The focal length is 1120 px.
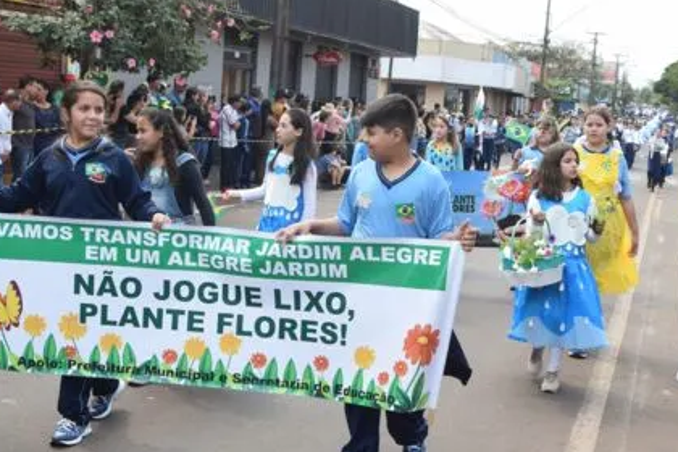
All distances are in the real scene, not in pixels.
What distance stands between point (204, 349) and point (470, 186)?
309 inches

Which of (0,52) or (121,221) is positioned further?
(0,52)

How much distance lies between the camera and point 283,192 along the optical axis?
26.0 ft

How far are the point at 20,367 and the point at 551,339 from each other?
3465 millimetres

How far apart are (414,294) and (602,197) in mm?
4131

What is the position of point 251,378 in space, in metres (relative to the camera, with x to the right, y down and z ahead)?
(-0.43, 0.75, 5.46)

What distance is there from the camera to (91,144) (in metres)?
5.84

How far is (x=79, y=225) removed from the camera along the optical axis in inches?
223

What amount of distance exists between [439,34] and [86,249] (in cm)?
7664

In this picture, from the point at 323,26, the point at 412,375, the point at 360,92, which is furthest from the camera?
the point at 360,92

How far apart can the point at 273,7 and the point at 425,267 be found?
81.3ft

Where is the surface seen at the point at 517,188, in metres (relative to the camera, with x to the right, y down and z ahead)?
(1.61, -0.34, 10.09)

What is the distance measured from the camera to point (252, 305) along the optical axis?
5.46m

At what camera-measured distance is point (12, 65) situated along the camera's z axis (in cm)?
2080

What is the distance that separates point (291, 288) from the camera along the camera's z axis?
17.7ft

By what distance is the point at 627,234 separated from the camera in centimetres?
899

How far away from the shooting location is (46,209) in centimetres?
595

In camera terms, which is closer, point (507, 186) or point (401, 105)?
point (401, 105)

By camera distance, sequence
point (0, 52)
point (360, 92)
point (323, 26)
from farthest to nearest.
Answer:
point (360, 92), point (323, 26), point (0, 52)

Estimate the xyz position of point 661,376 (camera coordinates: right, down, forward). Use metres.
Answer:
(2.37, 1.11, 8.09)

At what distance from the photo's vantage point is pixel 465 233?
5195 mm

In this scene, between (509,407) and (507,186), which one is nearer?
(509,407)

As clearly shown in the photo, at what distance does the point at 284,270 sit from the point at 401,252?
0.59 meters
